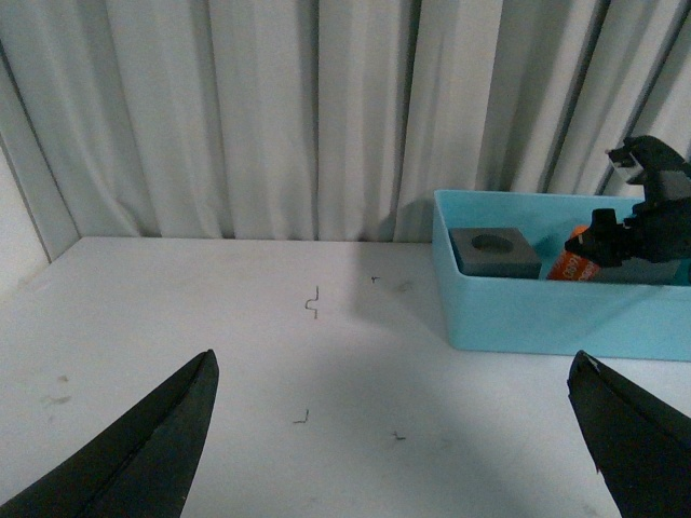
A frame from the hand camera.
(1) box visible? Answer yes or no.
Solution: Yes
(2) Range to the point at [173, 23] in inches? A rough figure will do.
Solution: Maybe 20 inches.
